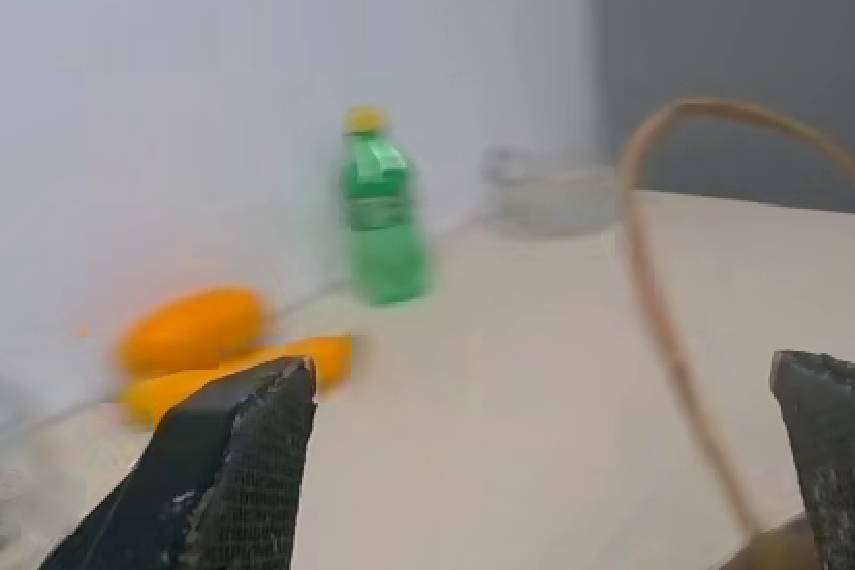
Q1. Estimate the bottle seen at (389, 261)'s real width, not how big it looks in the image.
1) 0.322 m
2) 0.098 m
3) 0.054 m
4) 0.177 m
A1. 3)

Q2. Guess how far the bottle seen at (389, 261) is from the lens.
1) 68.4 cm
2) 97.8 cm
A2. 1)

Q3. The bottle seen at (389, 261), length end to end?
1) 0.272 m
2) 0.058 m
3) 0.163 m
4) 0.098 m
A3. 3)

